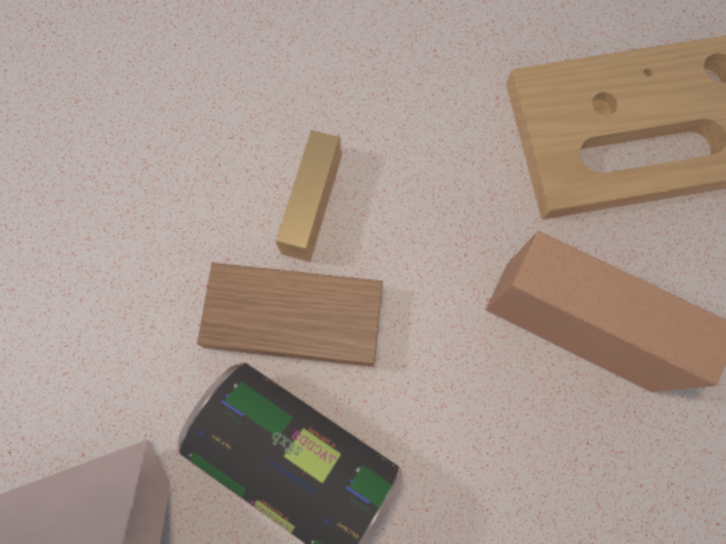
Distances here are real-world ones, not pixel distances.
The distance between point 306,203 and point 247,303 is 7.8 cm.
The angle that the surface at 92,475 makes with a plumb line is 34°.
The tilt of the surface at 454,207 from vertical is 90°.
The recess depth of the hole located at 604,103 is 1.1 cm.
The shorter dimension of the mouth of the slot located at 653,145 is 2.8 cm.
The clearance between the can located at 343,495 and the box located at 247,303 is 1.0 cm.
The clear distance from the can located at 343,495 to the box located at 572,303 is 11.9 cm.
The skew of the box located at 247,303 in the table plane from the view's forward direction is 85°.
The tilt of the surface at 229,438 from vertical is 80°.
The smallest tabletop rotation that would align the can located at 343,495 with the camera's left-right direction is 33°.
